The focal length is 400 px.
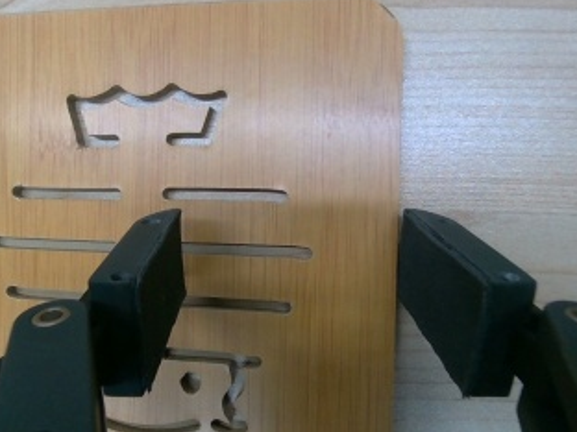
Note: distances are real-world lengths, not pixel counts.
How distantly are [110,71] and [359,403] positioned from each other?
11.8cm

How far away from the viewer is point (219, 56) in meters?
0.112

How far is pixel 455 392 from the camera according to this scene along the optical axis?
0.361ft

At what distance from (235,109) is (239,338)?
2.54 inches

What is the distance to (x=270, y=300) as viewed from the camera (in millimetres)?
112

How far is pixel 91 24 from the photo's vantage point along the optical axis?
0.114 meters

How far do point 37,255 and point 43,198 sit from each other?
1.8cm

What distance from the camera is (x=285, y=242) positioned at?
0.365 feet

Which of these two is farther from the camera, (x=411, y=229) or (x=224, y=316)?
(x=224, y=316)

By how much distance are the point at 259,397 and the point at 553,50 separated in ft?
0.392

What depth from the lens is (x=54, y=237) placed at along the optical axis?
0.383ft

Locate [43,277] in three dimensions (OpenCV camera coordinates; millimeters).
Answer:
(-75, 19, 117)

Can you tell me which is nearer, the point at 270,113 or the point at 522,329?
the point at 522,329

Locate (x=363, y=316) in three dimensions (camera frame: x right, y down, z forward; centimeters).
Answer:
(2.0, 2.7, 11.0)

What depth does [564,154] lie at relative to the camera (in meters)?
0.106

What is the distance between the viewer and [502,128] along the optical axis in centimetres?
10.7

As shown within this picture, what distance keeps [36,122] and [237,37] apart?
66mm

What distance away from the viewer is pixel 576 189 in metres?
0.106

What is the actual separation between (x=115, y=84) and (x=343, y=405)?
11.2 cm

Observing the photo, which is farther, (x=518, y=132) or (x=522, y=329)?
(x=518, y=132)

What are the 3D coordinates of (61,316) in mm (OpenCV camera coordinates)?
(-37, 16, 62)
